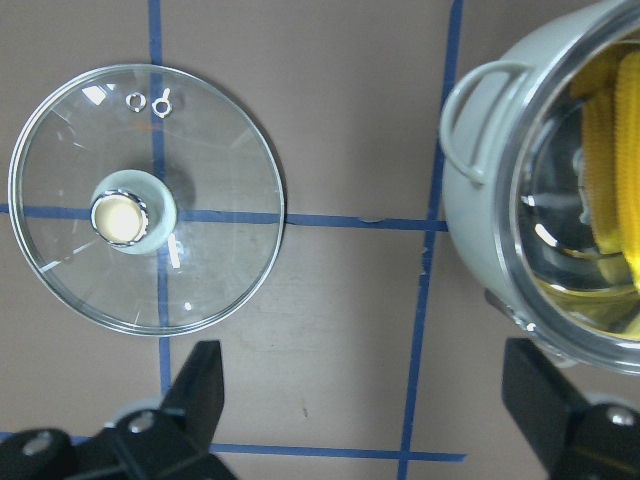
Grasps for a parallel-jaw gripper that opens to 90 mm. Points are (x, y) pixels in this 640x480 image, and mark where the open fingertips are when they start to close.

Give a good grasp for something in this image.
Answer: [[95, 239], [181, 185]]

